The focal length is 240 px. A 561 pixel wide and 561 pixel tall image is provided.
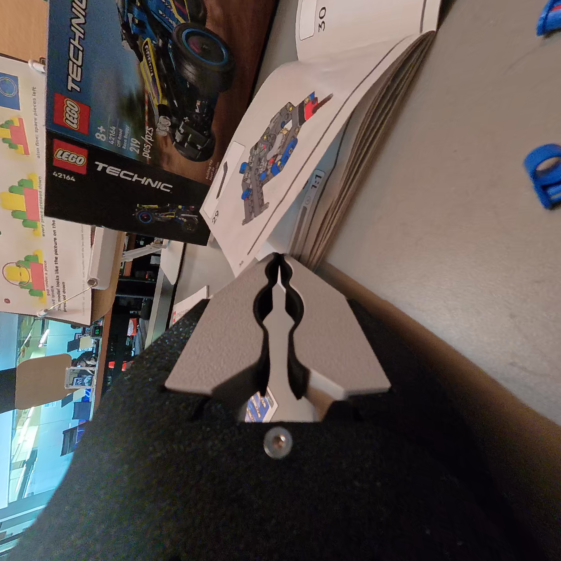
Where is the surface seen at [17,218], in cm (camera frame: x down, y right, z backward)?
(-7.2, -30.6, -27.3)

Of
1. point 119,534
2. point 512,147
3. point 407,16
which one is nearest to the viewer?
point 119,534

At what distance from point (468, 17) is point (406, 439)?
0.14 meters

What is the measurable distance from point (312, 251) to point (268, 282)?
41 millimetres

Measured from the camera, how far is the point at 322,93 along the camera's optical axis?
0.381 feet

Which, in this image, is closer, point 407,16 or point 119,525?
point 119,525

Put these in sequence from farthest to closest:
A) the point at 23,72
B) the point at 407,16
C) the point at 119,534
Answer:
the point at 23,72, the point at 407,16, the point at 119,534

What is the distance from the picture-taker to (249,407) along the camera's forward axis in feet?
0.57

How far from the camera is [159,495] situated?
43mm

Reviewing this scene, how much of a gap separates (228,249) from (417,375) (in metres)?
0.11

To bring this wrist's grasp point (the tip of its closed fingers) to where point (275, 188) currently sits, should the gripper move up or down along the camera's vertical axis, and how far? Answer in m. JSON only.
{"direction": "up", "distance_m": 0.033}

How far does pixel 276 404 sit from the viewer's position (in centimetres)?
15.0

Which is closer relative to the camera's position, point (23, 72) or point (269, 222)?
point (269, 222)

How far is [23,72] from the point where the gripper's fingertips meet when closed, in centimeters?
34.0

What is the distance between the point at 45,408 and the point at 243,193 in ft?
22.65

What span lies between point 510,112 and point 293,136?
0.09 m

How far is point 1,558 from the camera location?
2500 millimetres

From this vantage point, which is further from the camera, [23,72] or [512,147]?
[23,72]

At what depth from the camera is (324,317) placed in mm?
89

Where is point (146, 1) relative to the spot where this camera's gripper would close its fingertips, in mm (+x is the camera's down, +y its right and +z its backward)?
(-184, -95, -14)

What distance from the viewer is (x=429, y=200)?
0.09m

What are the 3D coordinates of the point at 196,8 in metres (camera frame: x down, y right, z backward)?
(-0.209, -0.064, -0.180)

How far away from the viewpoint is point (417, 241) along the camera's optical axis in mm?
93

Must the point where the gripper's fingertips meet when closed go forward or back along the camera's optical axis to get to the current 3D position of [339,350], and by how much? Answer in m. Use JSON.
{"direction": "back", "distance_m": 0.077}

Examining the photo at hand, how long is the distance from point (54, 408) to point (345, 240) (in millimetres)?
6893

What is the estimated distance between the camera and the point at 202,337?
7.9cm

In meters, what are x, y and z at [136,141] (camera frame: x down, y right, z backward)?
(-0.118, -0.122, -0.199)
